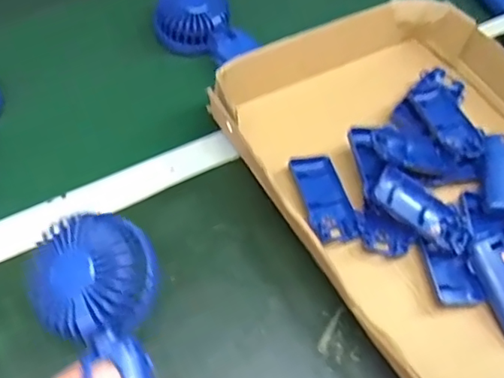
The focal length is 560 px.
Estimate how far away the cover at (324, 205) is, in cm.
53.1
